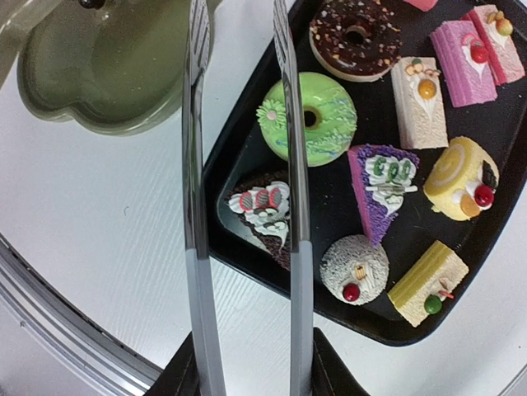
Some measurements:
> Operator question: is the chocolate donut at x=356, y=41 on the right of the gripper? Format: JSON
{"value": true}
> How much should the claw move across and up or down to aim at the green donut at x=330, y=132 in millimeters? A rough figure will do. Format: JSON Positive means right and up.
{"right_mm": 50, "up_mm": 48}
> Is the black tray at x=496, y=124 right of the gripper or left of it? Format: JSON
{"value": "right"}
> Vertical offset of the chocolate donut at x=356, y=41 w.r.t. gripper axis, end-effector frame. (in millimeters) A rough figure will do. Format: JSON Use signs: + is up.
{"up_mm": 113}
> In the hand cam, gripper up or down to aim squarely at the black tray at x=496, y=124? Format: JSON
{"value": "up"}
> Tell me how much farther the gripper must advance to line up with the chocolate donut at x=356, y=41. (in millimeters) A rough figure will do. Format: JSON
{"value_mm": 156}
